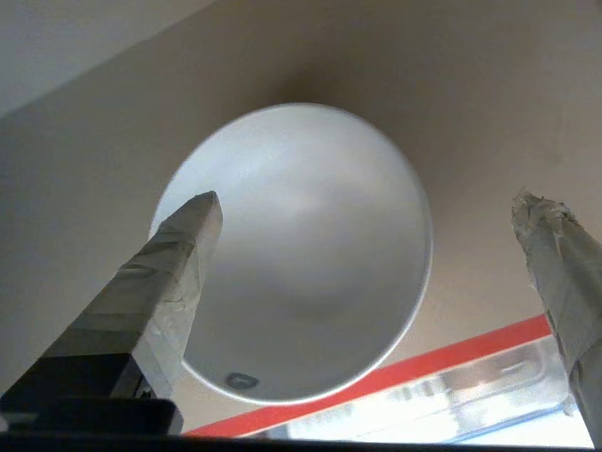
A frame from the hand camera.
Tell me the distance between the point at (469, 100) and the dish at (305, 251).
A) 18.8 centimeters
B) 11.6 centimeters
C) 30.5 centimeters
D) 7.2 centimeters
B)
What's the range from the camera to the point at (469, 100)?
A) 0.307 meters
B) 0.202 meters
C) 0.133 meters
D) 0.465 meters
B)
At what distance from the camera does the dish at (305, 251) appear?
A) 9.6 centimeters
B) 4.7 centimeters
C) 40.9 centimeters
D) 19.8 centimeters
D)
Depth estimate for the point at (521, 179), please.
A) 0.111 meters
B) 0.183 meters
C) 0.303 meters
B)
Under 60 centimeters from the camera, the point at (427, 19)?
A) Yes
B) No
A)
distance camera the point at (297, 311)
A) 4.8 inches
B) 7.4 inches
B)
